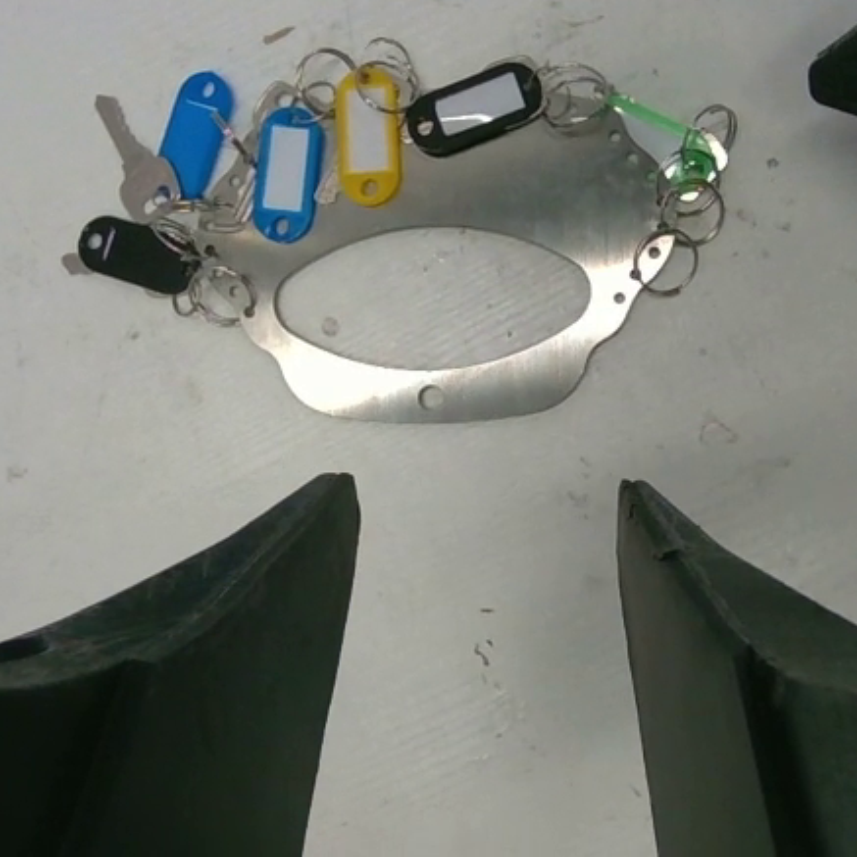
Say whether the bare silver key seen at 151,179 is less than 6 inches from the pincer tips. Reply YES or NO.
NO
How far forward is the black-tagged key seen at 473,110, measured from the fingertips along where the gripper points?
Roughly 7.5 inches.
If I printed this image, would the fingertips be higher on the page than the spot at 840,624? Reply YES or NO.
YES.
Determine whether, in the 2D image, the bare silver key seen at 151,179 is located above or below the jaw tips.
The bare silver key seen at 151,179 appears above the jaw tips in the 2D image.
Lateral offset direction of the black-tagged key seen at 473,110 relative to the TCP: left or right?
Looks like left.
